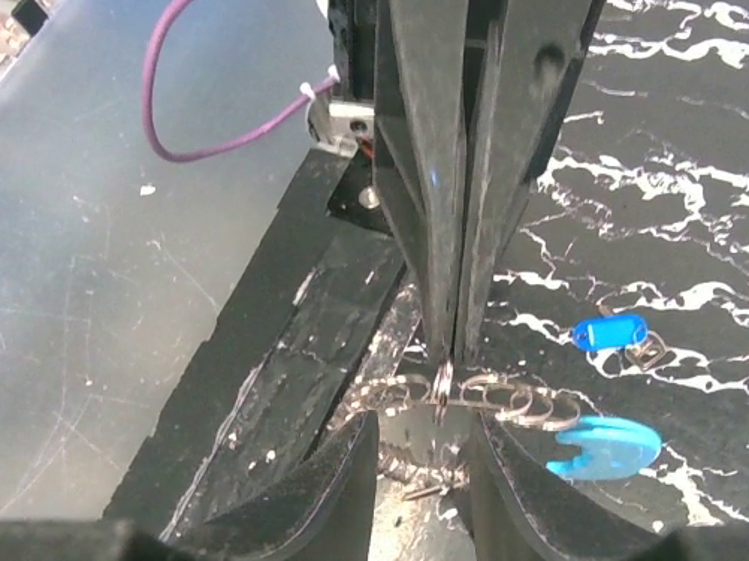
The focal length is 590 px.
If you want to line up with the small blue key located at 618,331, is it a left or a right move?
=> right
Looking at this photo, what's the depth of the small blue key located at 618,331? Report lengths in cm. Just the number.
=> 39.8
